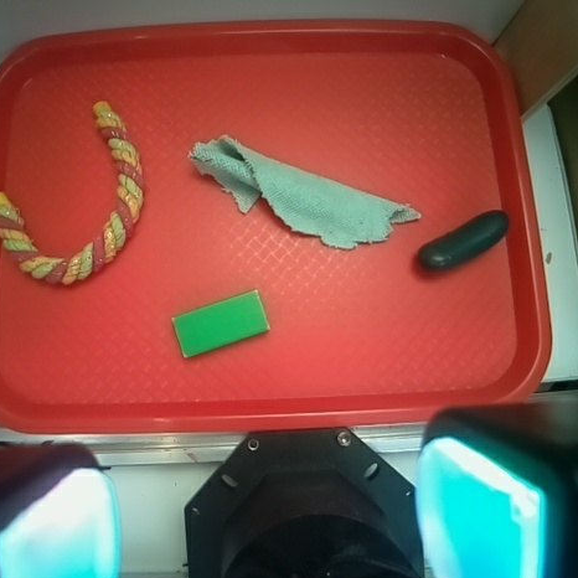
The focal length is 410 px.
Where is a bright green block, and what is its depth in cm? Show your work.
Location: (220, 323)
Edges: (178, 338), (264, 310)
Size in the image = √((264 − 178)² + (338 − 310)²) = 90 px
Physical size ≈ 6.2 cm
Distance = focal length × physical size ÷ size in the image = 410 × 6.2 ÷ 90 = 28.2 cm
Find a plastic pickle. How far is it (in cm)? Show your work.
Location: (463, 242)
Edges: (458, 229), (474, 258)
Size in the image = √((474 − 458)² + (258 − 229)²) = 33 px
Physical size ≈ 2.4 cm
Distance = focal length × physical size ÷ size in the image = 410 × 2.4 ÷ 33 = 29.8 cm
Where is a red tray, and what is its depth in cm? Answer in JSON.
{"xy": [266, 409], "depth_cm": 27.7}
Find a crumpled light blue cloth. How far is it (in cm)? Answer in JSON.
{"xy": [309, 199], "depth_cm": 29.0}
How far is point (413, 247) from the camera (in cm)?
29.9
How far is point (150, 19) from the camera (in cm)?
29.2
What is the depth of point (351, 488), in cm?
25.3
